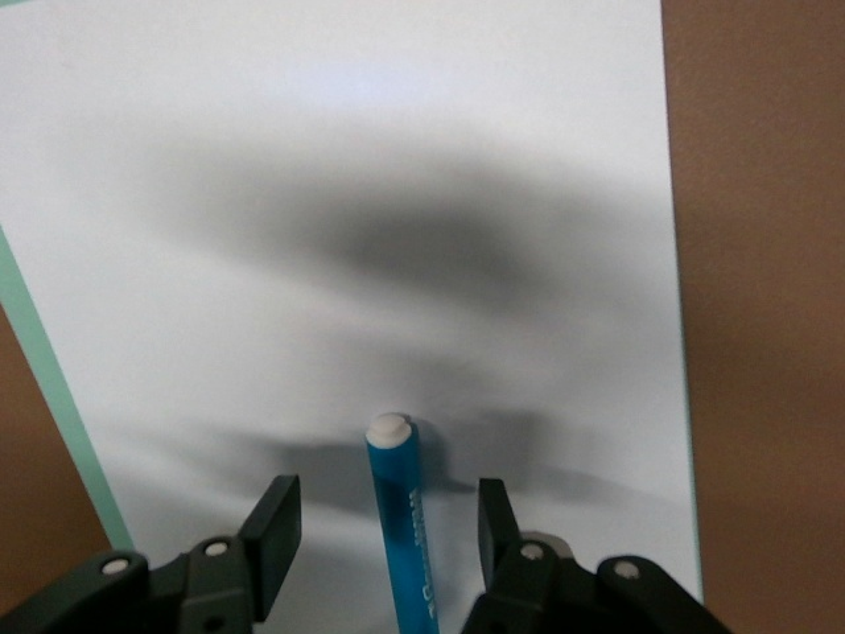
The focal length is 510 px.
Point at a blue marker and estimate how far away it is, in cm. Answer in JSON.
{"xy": [391, 436], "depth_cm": 16.1}
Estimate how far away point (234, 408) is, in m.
0.179
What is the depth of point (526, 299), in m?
0.162
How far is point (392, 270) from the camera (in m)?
0.162
